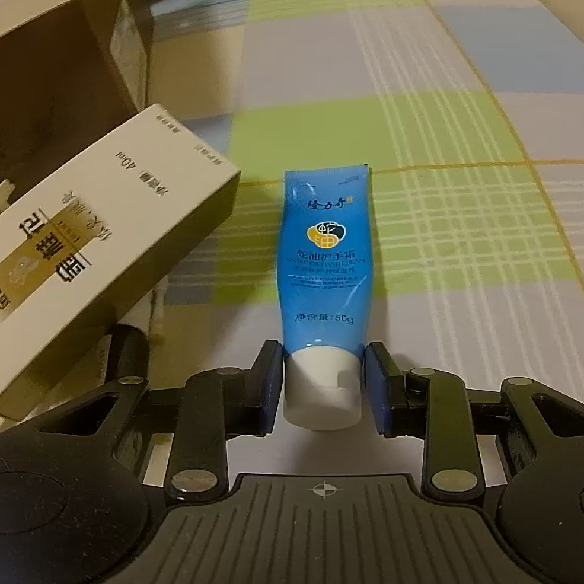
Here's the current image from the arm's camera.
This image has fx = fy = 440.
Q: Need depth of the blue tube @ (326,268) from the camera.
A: 6.1 inches
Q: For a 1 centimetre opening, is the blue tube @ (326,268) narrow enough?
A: no
